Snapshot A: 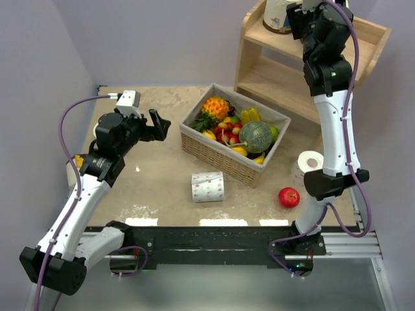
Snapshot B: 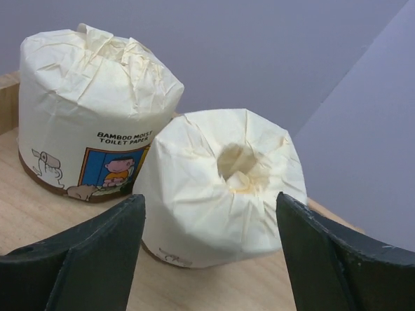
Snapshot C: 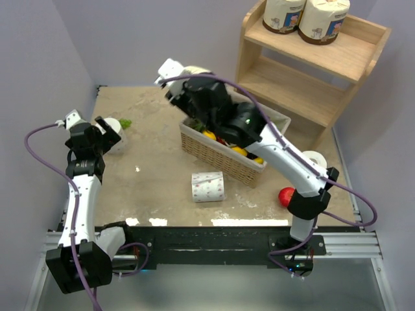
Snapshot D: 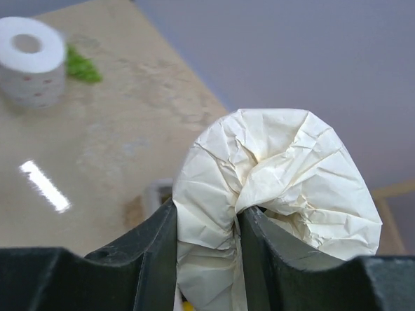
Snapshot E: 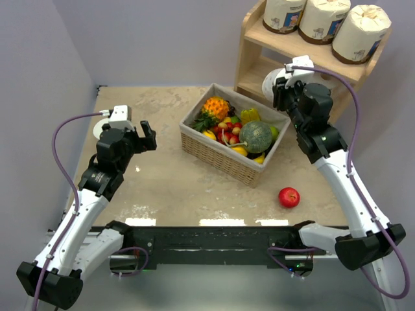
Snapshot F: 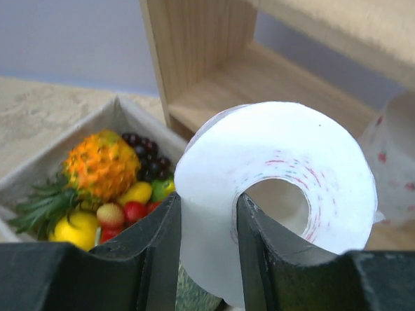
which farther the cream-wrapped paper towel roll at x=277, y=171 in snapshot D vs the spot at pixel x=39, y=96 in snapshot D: The spot at pixel x=39, y=96 in snapshot D.
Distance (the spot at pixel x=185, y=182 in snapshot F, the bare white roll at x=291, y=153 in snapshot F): 0.053 meters.
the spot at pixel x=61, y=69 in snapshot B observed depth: 0.180 meters.
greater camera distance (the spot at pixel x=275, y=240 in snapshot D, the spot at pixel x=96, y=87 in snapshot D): The spot at pixel x=96, y=87 in snapshot D.
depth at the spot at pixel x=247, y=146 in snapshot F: 0.133 meters.
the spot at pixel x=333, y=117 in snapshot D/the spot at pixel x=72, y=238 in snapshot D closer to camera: The spot at pixel x=72, y=238 in snapshot D.
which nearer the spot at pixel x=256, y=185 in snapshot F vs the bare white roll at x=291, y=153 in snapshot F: The bare white roll at x=291, y=153 in snapshot F.
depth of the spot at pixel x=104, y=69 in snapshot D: 0.622 meters.
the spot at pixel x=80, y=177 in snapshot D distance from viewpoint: 0.516 meters.
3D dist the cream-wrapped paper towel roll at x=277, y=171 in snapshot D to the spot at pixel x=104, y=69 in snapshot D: 0.597 meters.
